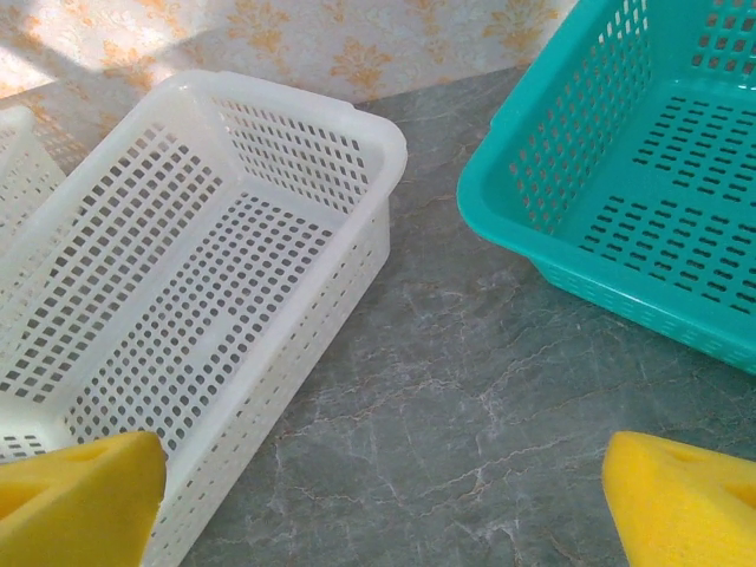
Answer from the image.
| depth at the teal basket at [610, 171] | 13 in |
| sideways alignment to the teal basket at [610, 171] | right by 6 in |
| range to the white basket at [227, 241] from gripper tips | 14 in |
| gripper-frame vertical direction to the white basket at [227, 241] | down |
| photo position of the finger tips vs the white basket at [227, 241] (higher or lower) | lower |
